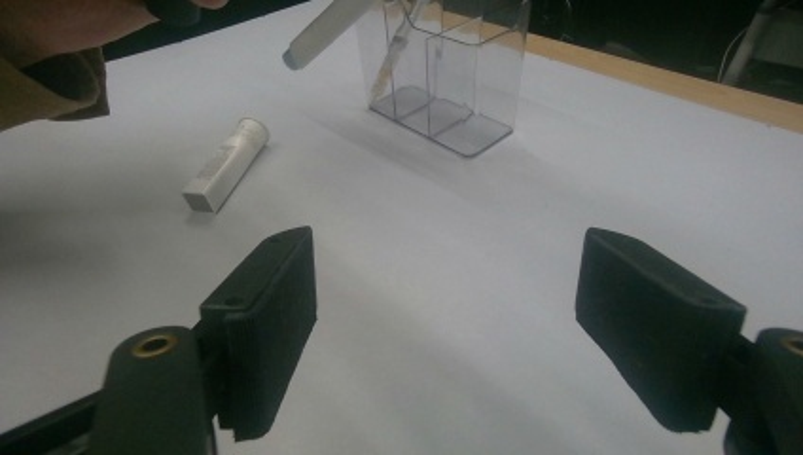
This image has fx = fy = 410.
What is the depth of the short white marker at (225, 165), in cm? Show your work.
Physical size ~ 2.4 cm
Edge pixels: (214, 156), (240, 177)
Size in pixels = sqrt((240 - 214)**2 + (177 - 156)**2) = 33 px
Distance from the camera = focal length * physical size / size in pixels = 410 * 2.4 / 33 = 29.8 cm
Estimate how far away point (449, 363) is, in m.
0.20
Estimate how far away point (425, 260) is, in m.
0.24
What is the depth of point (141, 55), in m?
0.51
